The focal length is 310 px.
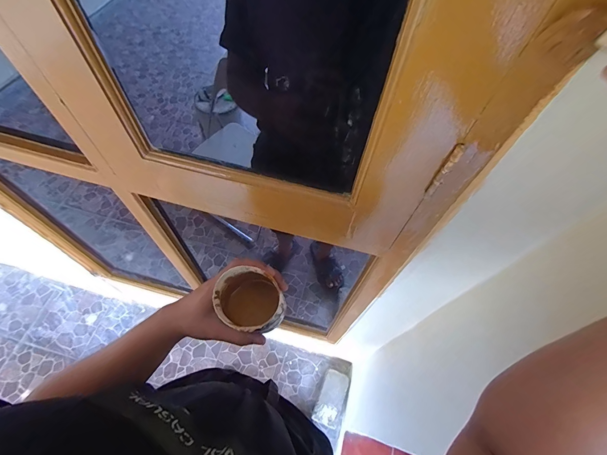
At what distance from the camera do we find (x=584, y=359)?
0.655 ft

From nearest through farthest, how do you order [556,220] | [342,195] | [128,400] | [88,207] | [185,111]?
[128,400]
[342,195]
[556,220]
[88,207]
[185,111]

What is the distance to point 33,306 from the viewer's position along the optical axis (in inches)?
58.92

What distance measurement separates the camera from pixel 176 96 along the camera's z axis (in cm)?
234.4

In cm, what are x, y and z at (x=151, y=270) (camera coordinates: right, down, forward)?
(-80.5, 22.5, 163.9)

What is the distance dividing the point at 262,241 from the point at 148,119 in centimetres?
128.5

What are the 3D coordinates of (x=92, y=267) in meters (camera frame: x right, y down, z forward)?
(-0.802, 0.151, 1.175)

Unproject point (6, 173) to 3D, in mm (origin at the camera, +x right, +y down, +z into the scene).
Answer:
(-1835, -332, 1918)

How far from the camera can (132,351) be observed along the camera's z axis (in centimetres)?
37.5

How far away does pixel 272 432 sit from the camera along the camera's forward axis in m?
0.358

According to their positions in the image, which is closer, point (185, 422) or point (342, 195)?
point (185, 422)

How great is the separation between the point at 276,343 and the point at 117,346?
1168 millimetres

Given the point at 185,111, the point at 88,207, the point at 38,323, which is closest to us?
the point at 38,323

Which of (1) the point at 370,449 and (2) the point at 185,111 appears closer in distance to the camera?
(1) the point at 370,449

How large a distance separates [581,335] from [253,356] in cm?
139.7

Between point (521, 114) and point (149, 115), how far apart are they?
2.434 metres

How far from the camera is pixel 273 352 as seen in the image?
1451mm

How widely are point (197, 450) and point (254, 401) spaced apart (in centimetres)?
17.3

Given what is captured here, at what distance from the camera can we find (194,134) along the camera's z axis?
2.123m

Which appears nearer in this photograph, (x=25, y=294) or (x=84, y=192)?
(x=25, y=294)

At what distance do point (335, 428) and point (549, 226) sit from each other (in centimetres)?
110.4

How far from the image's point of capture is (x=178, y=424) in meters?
0.285

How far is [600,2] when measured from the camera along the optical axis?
18.0 centimetres
